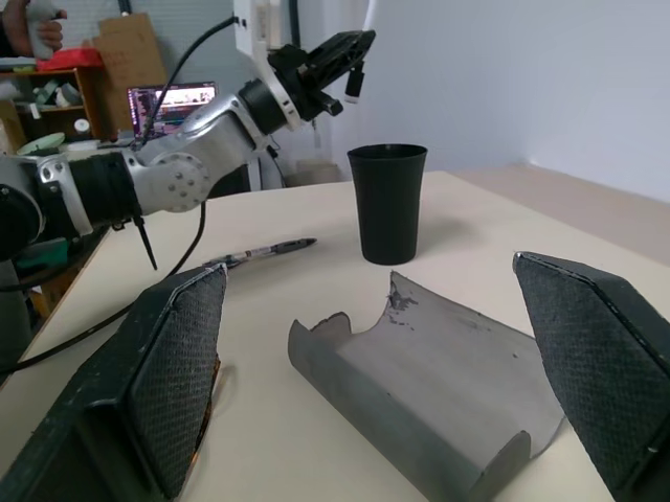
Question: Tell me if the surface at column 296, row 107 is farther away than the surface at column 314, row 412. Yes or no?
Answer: Yes

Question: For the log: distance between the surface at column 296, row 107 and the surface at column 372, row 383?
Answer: 25.2 centimeters

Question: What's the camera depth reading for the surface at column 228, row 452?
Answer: 23.6 centimeters

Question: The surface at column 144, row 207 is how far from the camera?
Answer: 35.3 centimeters

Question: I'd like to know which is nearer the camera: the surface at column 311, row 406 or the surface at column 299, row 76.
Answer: The surface at column 311, row 406

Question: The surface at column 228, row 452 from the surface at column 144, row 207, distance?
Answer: 21.7 centimeters

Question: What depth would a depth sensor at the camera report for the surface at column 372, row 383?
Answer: 23.3 centimeters

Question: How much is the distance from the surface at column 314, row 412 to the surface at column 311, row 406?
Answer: 0.6 centimeters

